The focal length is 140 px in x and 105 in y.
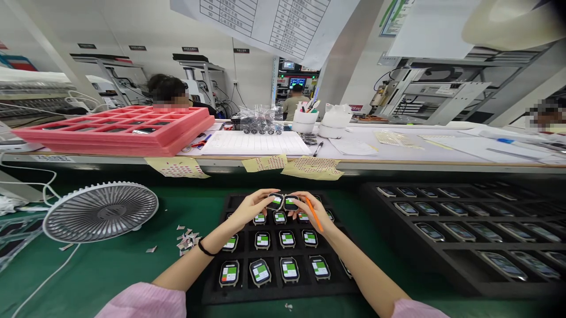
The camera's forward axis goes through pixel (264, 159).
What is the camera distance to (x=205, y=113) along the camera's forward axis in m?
0.567

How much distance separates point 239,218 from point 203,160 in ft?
0.733

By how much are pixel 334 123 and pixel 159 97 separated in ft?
3.220

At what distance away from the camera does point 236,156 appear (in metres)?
0.384

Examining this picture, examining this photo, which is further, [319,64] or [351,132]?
[351,132]

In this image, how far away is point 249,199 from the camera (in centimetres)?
31.1

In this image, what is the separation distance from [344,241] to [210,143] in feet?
1.497

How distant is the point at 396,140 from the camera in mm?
539

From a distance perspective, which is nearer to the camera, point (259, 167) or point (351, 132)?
point (259, 167)

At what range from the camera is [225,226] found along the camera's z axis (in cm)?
27.3

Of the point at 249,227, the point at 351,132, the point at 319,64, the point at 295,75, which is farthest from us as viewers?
the point at 295,75

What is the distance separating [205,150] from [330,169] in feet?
1.210

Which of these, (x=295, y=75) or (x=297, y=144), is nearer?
(x=297, y=144)

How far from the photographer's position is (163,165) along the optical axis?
0.406 meters

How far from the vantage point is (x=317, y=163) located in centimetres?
39.5

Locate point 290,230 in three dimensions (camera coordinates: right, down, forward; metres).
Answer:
(0.071, 0.259, 0.388)

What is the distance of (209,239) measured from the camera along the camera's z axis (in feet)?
0.869

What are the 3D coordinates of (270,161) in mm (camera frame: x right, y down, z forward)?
(15, 6, 390)

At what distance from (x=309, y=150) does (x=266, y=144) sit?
132 mm

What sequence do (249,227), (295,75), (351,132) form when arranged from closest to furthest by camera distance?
(249,227), (351,132), (295,75)

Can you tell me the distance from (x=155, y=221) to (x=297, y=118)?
665 mm

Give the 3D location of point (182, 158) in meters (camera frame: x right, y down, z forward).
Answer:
(-0.223, -0.004, 0.381)

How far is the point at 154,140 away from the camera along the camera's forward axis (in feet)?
1.050
